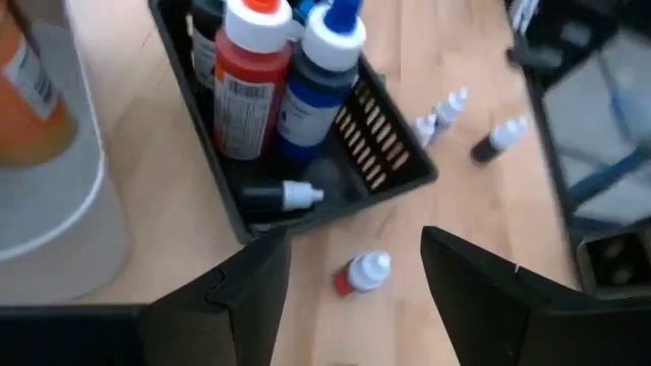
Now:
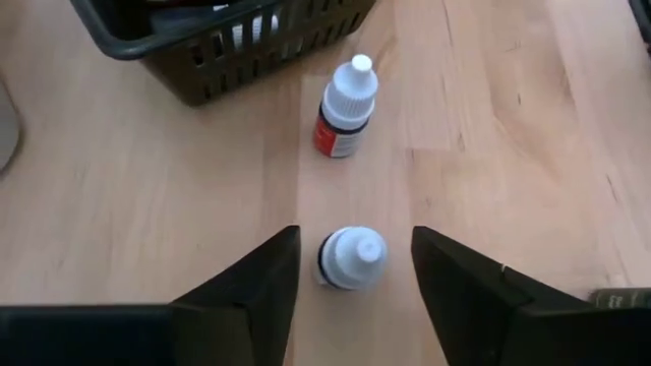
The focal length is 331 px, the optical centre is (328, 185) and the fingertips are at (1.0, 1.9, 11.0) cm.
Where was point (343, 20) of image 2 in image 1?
[364, 205]
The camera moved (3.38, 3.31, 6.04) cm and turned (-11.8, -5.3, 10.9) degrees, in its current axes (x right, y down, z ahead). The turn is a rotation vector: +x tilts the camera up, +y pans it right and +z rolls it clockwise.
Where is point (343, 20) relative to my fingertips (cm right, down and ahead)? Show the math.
Match in image 1: (364, 205)
Lens distortion: small
Corrected for the turn = (364, 205) rotated by (11.8, 5.3, -10.9) degrees = (393, 126)
Parallax in y = 126 − 20 = 106 px
Pixels from centre = 126 − 185 = -59 px
Depth = (focal length × move down − pixels from centre × move ahead) / parallax = (331 × 3.31 − (-59) × 6.04) / 106 = (1095.61 − (-356.36)) / 106 = 1451.97 / 106 = 13.7 cm
Right of the camera = (x − centre x) × depth / focal length = (343 − 328) × 13.7 / 331 = 0.6 cm
Down from the camera = (y − centre y) × depth / focal length = (20 − 185) × 13.7 / 331 = -6.8 cm
Offset = (right, down, depth) − fingertips = (0.6, -6.8, 13.7) − (1.0, 1.9, 11.0) = (-0.4, -8.7, 2.7) cm
Between the fingers? no
